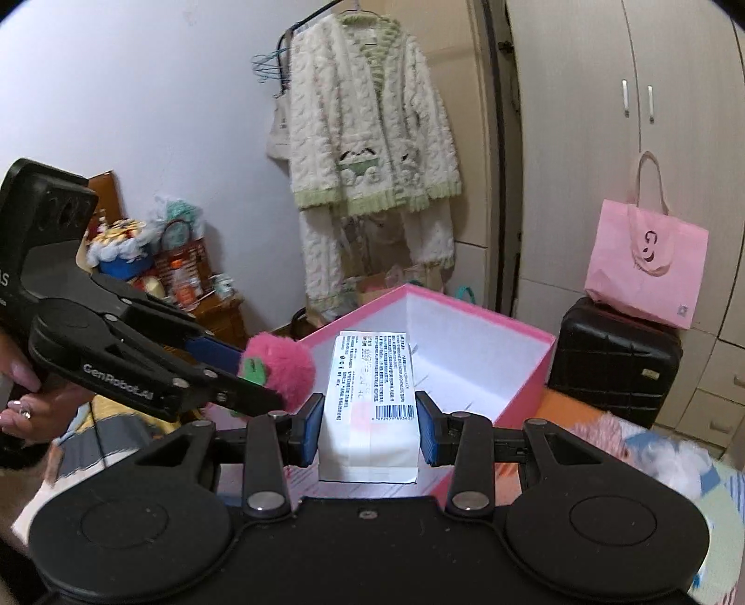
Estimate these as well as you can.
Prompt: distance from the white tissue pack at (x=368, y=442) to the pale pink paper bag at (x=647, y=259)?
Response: I'd say 884 millimeters.

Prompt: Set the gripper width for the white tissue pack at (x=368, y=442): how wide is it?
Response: Around 37 millimeters, I'd say.

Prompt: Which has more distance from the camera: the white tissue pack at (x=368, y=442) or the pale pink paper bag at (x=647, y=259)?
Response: Farther: the pale pink paper bag

